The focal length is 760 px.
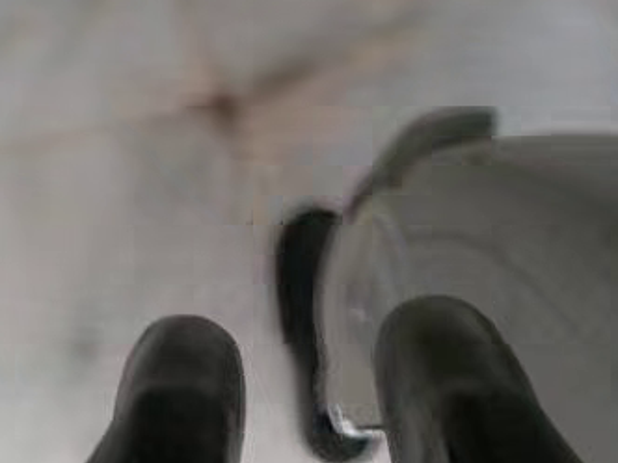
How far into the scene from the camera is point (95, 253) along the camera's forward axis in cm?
57.8

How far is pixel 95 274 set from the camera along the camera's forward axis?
579 mm

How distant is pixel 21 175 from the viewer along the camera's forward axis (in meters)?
0.571

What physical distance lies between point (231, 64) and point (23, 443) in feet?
1.139

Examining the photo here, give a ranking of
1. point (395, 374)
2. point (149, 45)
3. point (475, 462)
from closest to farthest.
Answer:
1. point (475, 462)
2. point (395, 374)
3. point (149, 45)

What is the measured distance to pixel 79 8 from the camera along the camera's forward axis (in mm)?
570

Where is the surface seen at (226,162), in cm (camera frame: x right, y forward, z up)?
(-6.5, 58.0, 5.2)

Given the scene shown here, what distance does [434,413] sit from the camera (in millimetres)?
76

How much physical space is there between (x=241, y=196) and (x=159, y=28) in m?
0.139

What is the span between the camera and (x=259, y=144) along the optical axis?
581 mm

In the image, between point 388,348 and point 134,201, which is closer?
point 388,348

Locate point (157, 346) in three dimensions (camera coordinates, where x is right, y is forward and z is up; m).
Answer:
(-0.019, 0.089, -0.014)

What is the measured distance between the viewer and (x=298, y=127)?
1.909 feet

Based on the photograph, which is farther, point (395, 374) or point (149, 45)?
point (149, 45)

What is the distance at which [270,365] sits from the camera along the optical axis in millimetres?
588

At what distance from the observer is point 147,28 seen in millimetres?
572

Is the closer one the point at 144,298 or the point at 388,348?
the point at 388,348

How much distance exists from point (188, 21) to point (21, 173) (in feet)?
0.568

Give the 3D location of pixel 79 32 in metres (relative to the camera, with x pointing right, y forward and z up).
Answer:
(-0.174, 0.569, 0.149)

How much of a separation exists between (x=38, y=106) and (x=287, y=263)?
0.225m

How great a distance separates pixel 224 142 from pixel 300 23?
105 mm

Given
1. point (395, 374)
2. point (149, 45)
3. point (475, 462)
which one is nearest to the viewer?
point (475, 462)

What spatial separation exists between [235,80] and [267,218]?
0.106 metres
